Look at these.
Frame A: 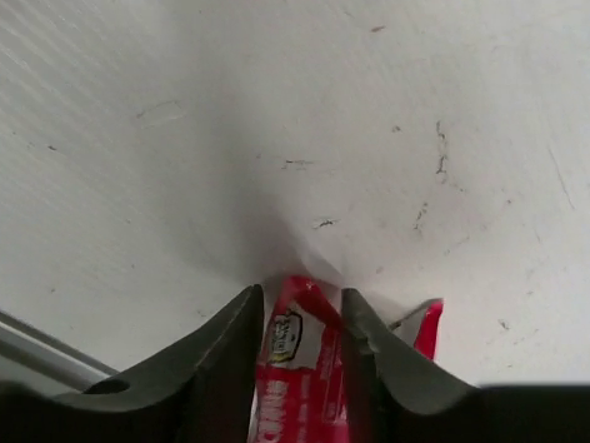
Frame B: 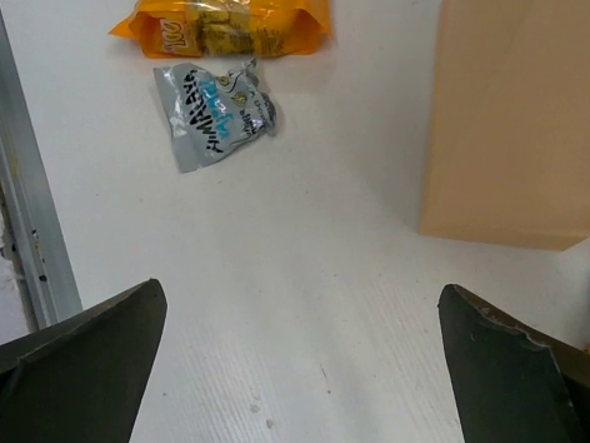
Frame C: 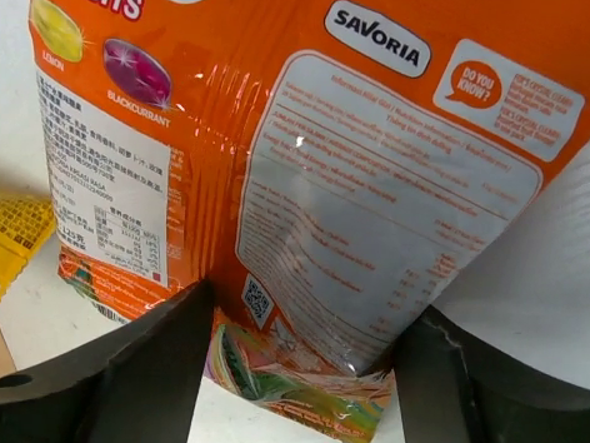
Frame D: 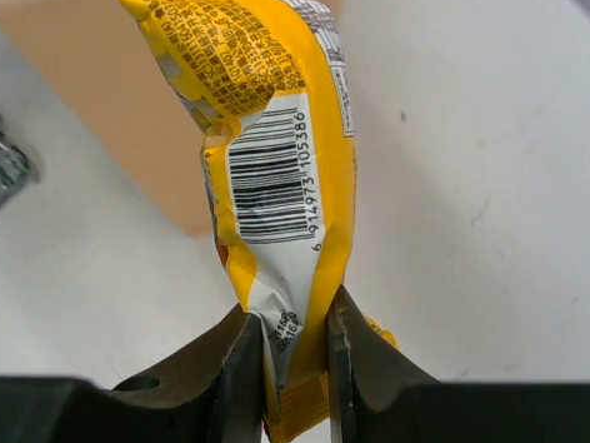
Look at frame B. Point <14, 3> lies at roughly 0.47 m from the camera.
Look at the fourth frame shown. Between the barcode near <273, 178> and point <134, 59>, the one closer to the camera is the barcode near <273, 178>.
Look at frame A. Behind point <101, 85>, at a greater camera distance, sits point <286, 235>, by 0.03 m.
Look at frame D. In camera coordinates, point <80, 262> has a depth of 0.41 m.
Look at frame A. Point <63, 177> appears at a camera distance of 0.12 m.
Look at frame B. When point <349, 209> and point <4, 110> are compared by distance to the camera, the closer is point <349, 209>.
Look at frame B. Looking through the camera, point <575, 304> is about 0.35 m away.
